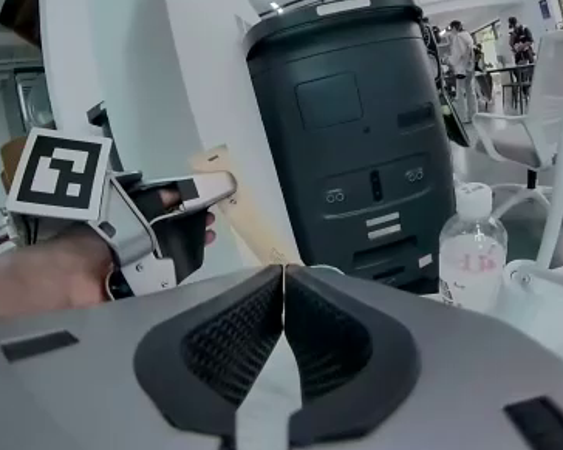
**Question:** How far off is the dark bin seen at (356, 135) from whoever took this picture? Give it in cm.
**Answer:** 52.5cm

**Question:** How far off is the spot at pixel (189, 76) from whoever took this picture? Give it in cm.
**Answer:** 27.2cm

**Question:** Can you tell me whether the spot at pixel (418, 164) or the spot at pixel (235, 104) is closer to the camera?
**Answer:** The spot at pixel (235, 104)

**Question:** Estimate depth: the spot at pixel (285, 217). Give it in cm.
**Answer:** 58.2cm

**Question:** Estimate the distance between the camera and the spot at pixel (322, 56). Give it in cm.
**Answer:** 44.3cm

